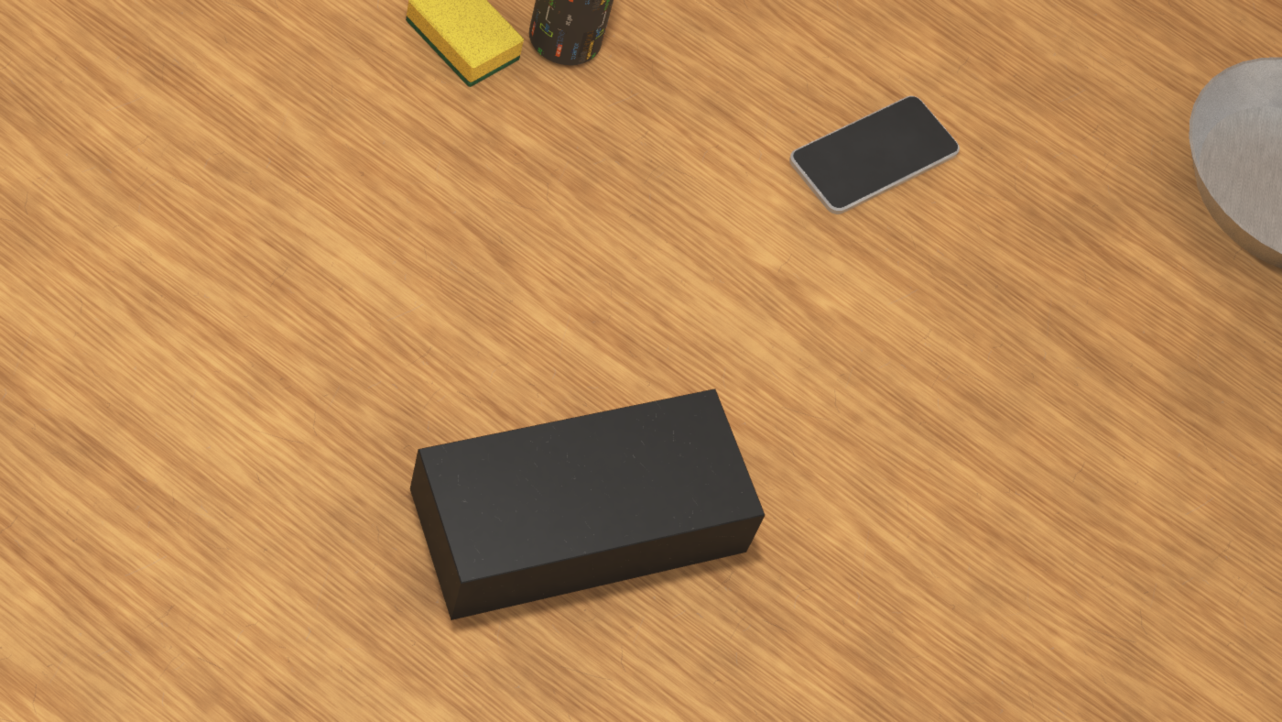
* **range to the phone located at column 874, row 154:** 2.0 m.
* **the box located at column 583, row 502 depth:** 1.7 m.
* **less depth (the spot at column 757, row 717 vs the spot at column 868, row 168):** The spot at column 757, row 717.
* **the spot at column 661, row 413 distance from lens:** 1.7 m.
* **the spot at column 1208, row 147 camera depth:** 2.0 m.
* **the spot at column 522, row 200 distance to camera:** 1.9 m.
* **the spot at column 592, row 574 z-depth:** 1.7 m.
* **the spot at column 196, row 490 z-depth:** 1.7 m.
